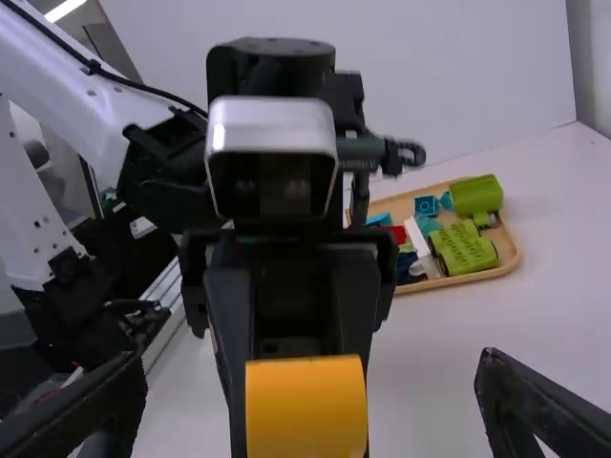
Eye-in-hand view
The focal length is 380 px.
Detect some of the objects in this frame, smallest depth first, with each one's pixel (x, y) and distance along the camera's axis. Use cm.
- green toy block: [470, 256]; 43.3 cm
- green toy block: [466, 230]; 47.4 cm
- green toy block: [481, 219]; 49.5 cm
- green toy block: [473, 197]; 50.3 cm
- white plastic piece: [413, 232]; 51.5 cm
- teal toy block: [426, 224]; 54.1 cm
- teal toy block: [446, 201]; 57.3 cm
- teal toy block: [424, 205]; 58.3 cm
- wooden tray: [401, 207]; 65.8 cm

